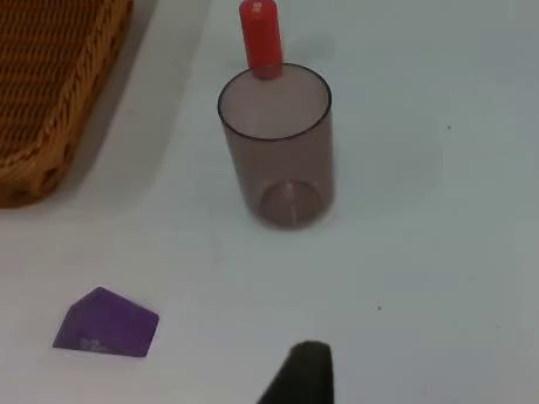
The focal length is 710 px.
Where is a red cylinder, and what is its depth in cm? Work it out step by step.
Pixel: (261, 36)
Edges: (244, 39), (280, 34)
Apparent size = √((280 - 244)² + (39 - 34)²) = 36 px
True size ≈ 2.8 cm
Distance = focal length · true size / apparent size = 710 · 2.8 / 36 = 55.2 cm
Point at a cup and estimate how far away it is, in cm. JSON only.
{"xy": [275, 145], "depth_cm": 41.7}
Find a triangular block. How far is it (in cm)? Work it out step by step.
Pixel: (106, 323)
Edges: (64, 316), (157, 327)
Apparent size = √((157 - 64)² + (327 - 316)²) = 94 px
True size ≈ 5.9 cm
Distance = focal length · true size / apparent size = 710 · 5.9 / 94 = 44.6 cm
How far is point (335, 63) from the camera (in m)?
0.604
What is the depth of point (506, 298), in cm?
44.9
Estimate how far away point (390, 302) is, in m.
0.449
